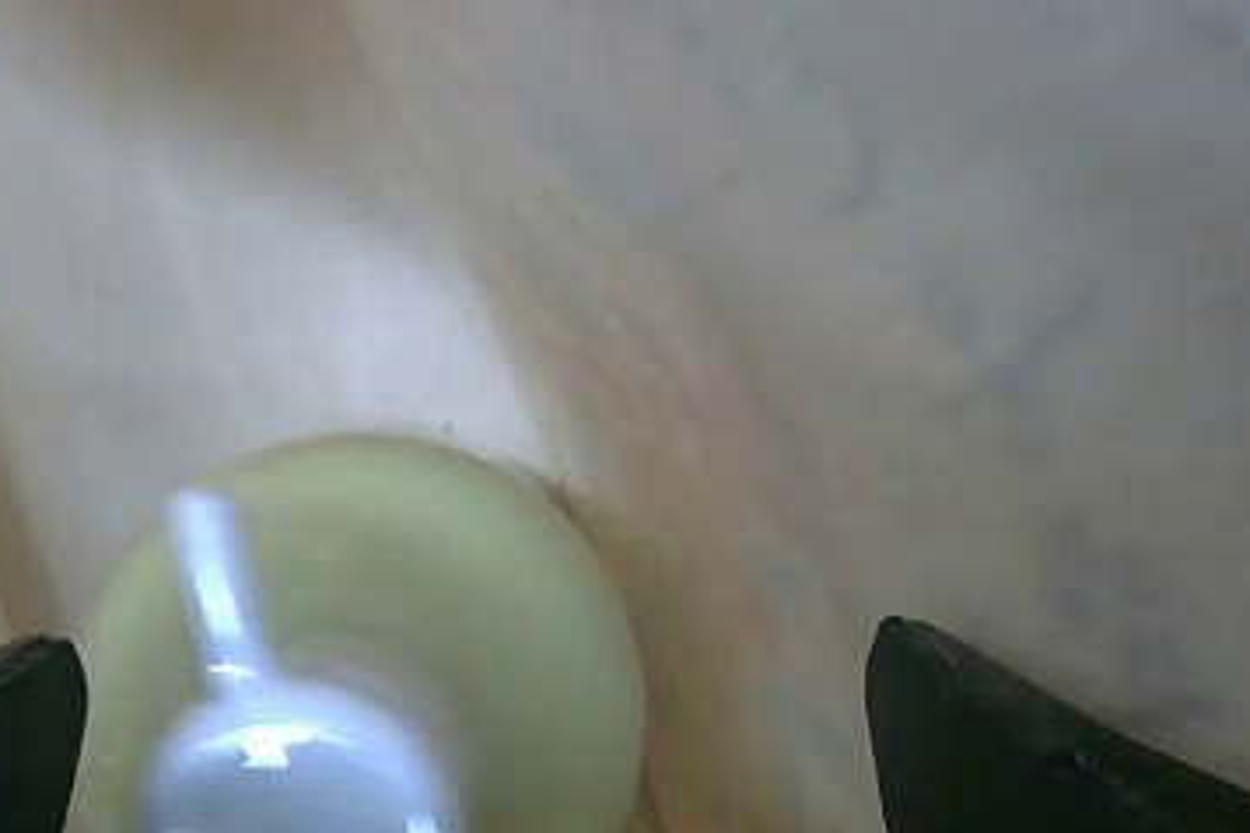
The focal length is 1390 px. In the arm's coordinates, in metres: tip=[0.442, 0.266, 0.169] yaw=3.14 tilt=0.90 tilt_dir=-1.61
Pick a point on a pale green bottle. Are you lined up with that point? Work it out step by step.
Pale green bottle: pixel (481, 586)
Going straight down, the gripper lands at: (472, 650)
Error right in the image ≈ 0.002 m
Error up in the image ≈ 0.007 m
Image right, in the arm's axes = (cos(yaw), sin(yaw)) = (cos(3.14), sin(3.14)) = (-1.000, 0.002)
Image up, in the arm's axes = (-sin(yaw), cos(yaw)) = (-0.002, -1.000)
Move = error right · image right + error up · image up = 0.002 · (-1.000, 0.002) + 0.007 · (-0.002, -1.000) = (-0.002, -0.007) m
Target = tip + move = (0.442, 0.266) + (-0.002, -0.007) = (0.440, 0.259) m
Length of the move = √((-0.002)² + (-0.007)²) = 0.007 m
Lined up (within 0.02 m)? 0.007 < 0.02, so yes
